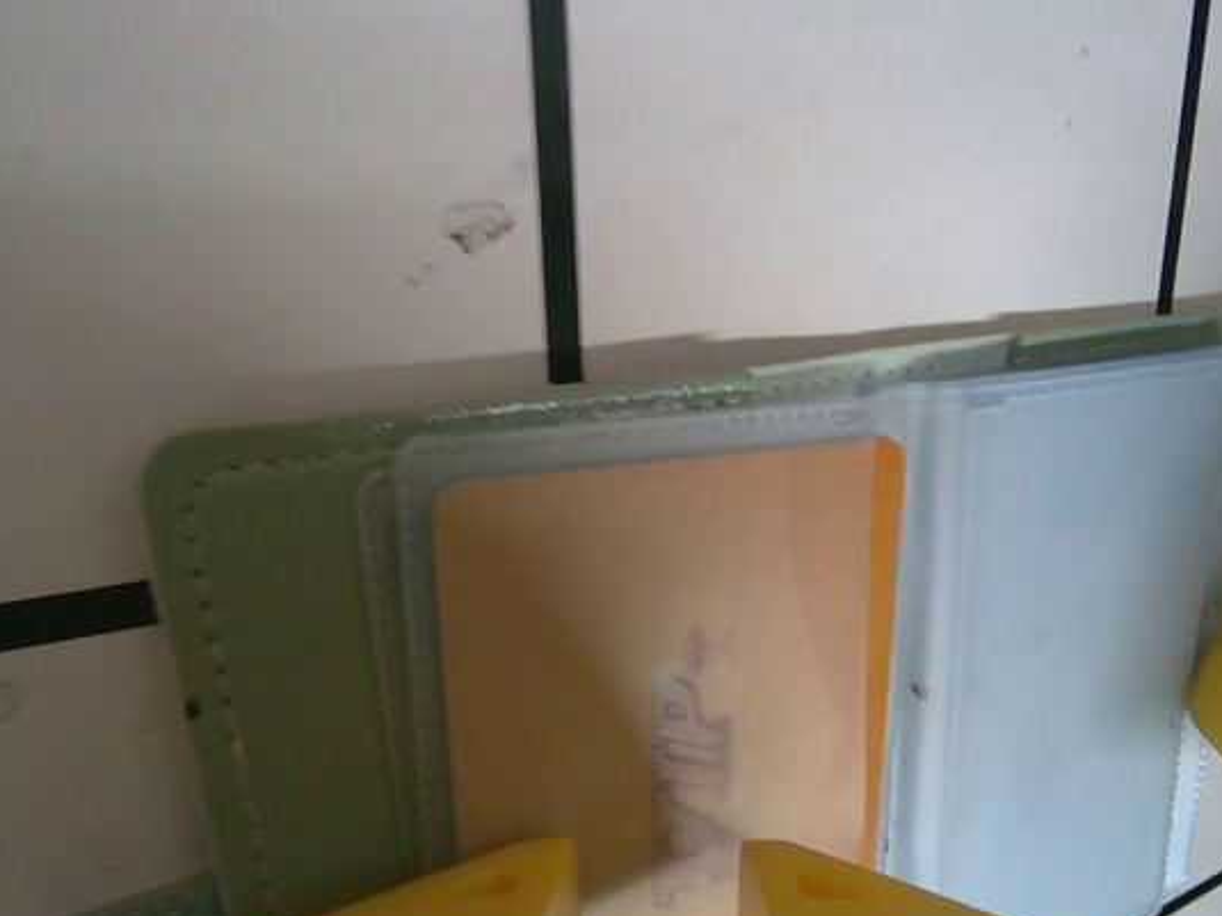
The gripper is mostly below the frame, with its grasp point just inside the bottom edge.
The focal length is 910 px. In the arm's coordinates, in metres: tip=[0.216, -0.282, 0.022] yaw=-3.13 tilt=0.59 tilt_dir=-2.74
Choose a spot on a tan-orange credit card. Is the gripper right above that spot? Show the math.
Tan-orange credit card: at (668, 631)
Going straight down, the gripper lands at: (625, 847)
Gap right in the picture ≈ 0.005 m
Gap up in the picture ≈ 0.025 m
Picture right, in the arm's axes = (cos(yaw), sin(yaw)) = (cos(-3.13), sin(-3.13)) = (-1.000, -0.012)
Picture up, in the arm's axes = (-sin(yaw), cos(yaw)) = (0.012, -1.000)
Move = gap right · picture right + gap up · picture up = 0.005 · (-1.000, -0.012) + 0.025 · (0.012, -1.000) = (-0.005, -0.025) m
New position = tip + move = (0.216, -0.282) + (-0.005, -0.025) = (0.211, -0.307) m
Length of the move = √((-0.005)² + (-0.025)²) = 0.025 m
Lined up (within 0.02 m)? 0.025 ≥ 0.02, so no
